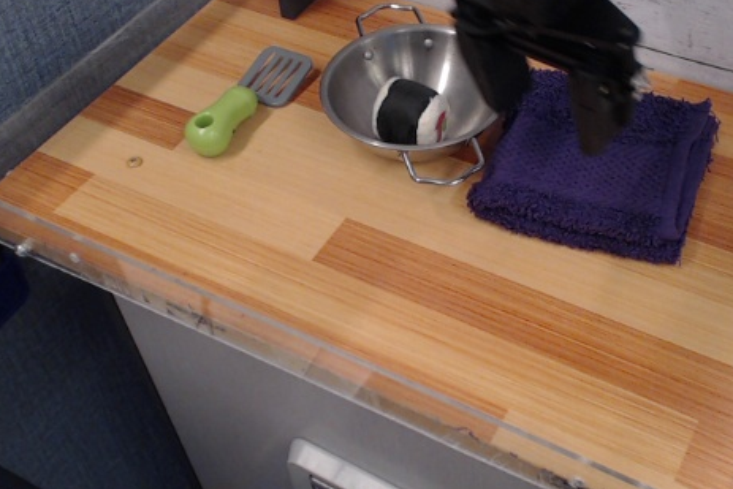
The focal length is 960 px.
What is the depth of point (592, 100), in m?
0.388
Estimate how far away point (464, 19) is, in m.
0.422
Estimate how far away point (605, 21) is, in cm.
37.6
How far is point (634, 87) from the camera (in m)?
0.384
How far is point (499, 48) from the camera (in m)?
0.441
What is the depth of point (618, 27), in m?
0.372
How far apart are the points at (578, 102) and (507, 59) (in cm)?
6.0
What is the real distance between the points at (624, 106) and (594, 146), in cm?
2.2
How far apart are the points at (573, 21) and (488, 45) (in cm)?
6.0
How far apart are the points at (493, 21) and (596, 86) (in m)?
0.065
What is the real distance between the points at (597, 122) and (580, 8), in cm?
4.8
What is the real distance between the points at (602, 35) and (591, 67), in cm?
1.6
